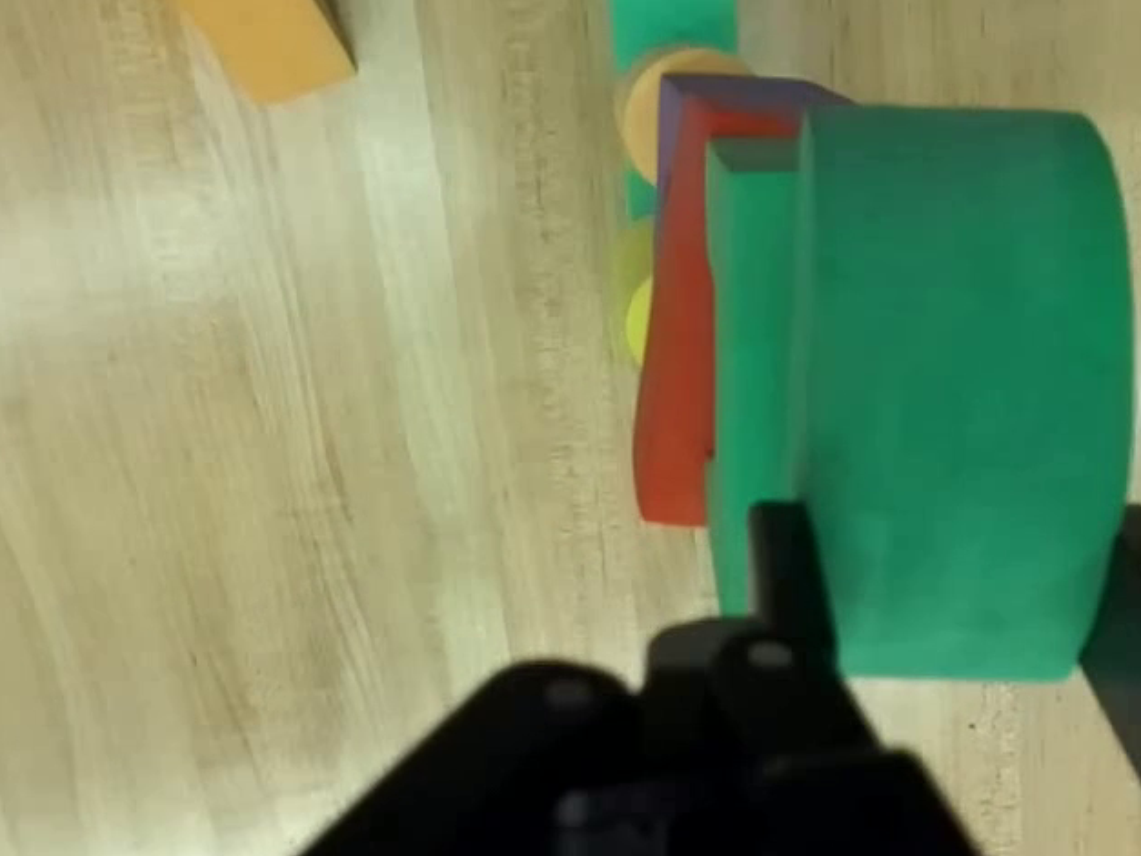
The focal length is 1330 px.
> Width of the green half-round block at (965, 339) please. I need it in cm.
~4.0 cm.
